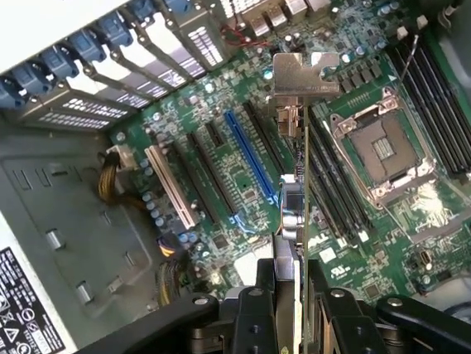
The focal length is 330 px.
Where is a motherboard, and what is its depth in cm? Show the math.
Location: (410, 198)
Edge pixels: (180, 245), (461, 89)
Apparent size = √((461 - 180)² + (245 - 89)²) = 321 px
Actual size ≈ 30.6 cm
Distance from the camera = focal length · actual size / apparent size = 330 · 30.6 / 321 = 31.5 cm
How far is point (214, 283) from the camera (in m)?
0.323
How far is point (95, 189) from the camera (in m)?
0.271
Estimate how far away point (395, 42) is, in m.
0.295
